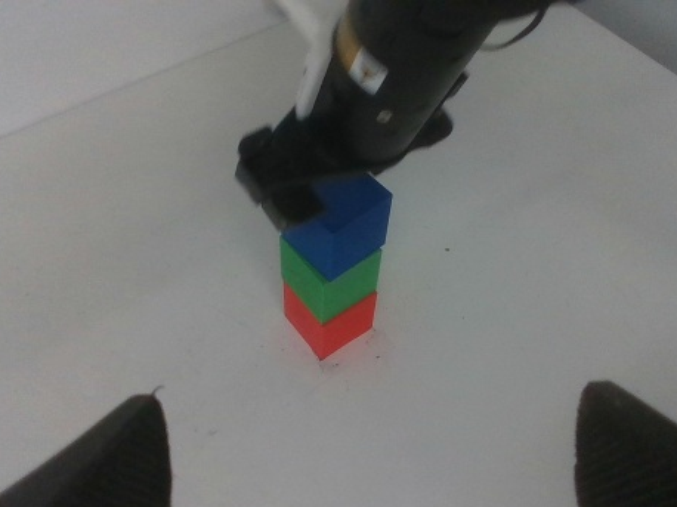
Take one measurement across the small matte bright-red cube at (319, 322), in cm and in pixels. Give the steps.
Actual span ≈ 6.4 cm
Edges: (288, 319), (370, 328)
Span in the image = √((370 - 288)² + (328 - 319)²) = 82 px
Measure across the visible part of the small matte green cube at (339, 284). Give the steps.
Actual span ≈ 6.6 cm
Edges: (284, 278), (375, 289)
Span in the image = √((375 - 284)² + (289 - 278)²) = 92 px
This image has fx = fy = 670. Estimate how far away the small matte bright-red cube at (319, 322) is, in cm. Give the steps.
Depth = focal length · actual span / span in the image = 670 · 6.4 / 82 = 52.3 cm
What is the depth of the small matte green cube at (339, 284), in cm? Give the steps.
Depth = focal length · actual span / span in the image = 670 · 6.6 / 92 = 48.1 cm
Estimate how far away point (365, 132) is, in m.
0.32
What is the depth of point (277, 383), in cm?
50.1
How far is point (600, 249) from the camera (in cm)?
59.5
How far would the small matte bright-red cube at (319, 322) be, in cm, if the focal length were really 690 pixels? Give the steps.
Depth = focal length · actual span / span in the image = 690 · 6.4 / 82 = 53.9 cm
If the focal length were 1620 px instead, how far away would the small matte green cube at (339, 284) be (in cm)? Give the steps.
Depth = focal length · actual span / span in the image = 1620 · 6.6 / 92 = 116.2 cm
